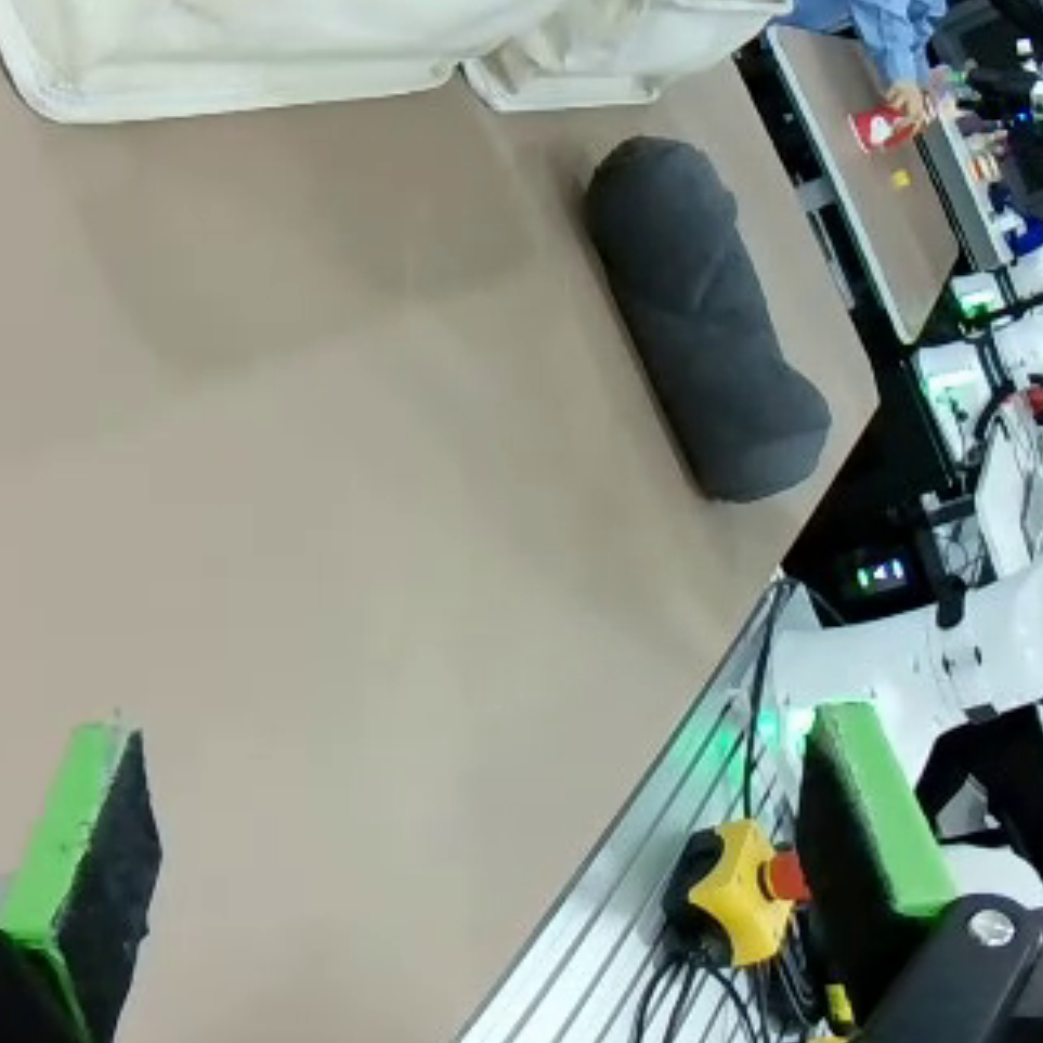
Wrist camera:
Query: I need the length of the dark grey towel located at (713, 310). A rough figure will do.
Result: 210 millimeters.
Query: Tell me how far into the scene the dark grey towel located at (713, 310) sits, measured from the camera. A rough figure will do.
Result: 624 millimeters.
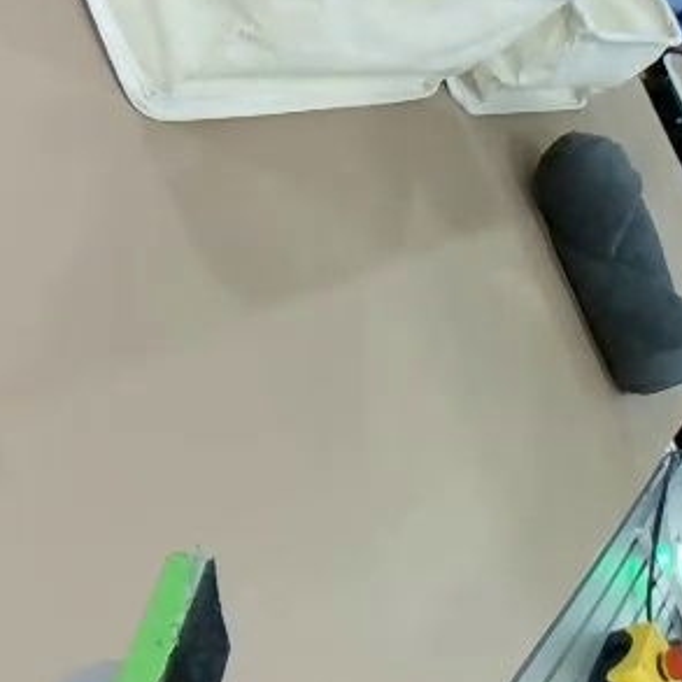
Query: I need the length of the dark grey rolled towel located at (624, 261). A rough figure will do.
Result: 210 millimeters.
Query: Tell me how far into the scene the dark grey rolled towel located at (624, 261) sits, measured from the camera. A rough figure will do.
Result: 623 millimeters.
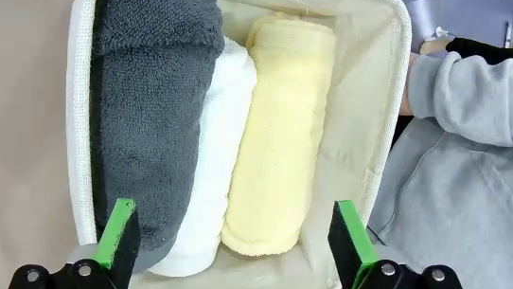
Query: I need the length of the pale yellow towel located at (274, 135). A rough figure will do.
Result: 203 millimeters.
Query: Tell me how far into the scene the white towel located at (208, 174) sits, measured from the camera. A rough figure will do.
Result: 259 millimeters.
